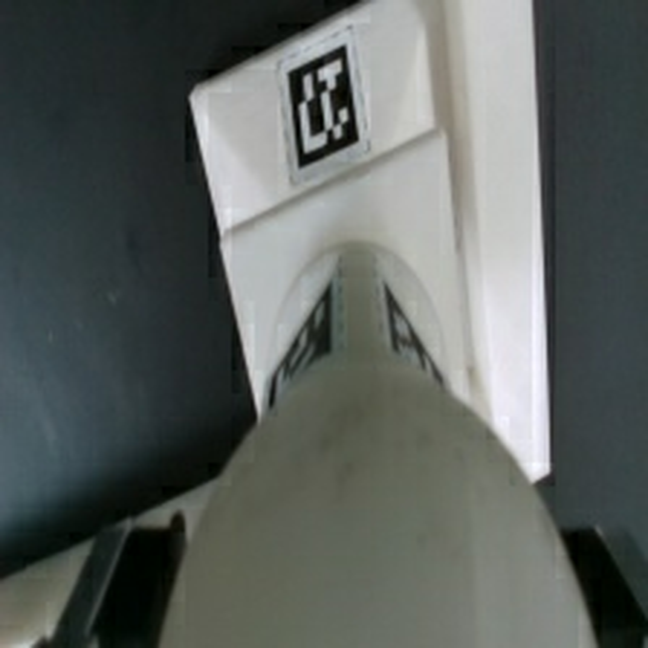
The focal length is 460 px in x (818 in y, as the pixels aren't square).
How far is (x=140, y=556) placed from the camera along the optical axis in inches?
3.81

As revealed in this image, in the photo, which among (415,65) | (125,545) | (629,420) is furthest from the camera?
(629,420)

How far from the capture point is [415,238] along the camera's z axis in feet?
0.37

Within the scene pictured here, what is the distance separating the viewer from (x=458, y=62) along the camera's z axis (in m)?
0.14

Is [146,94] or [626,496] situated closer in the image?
[146,94]

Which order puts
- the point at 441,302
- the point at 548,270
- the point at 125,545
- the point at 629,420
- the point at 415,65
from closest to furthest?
the point at 125,545
the point at 441,302
the point at 415,65
the point at 548,270
the point at 629,420

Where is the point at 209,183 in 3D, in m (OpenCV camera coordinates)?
(-0.041, -0.026, 0.159)

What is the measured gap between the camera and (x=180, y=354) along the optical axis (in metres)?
0.19

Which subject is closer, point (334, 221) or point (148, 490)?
point (334, 221)

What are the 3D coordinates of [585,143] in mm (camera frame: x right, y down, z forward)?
(98, -38, 176)

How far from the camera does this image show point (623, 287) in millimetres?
191

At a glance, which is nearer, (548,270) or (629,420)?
(548,270)

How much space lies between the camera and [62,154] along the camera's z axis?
0.17 m

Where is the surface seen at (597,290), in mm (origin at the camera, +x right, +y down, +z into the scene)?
(112, -7, 191)

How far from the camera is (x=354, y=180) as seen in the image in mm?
108

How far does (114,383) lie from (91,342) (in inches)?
0.50

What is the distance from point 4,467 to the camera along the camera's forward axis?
19.4 cm

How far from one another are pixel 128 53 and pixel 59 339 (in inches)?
2.82

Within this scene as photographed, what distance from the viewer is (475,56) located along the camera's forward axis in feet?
0.44

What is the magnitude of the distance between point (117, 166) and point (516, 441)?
0.517 feet

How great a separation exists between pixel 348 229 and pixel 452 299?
29 mm

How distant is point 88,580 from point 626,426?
0.713ft

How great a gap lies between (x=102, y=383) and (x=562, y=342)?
0.19m
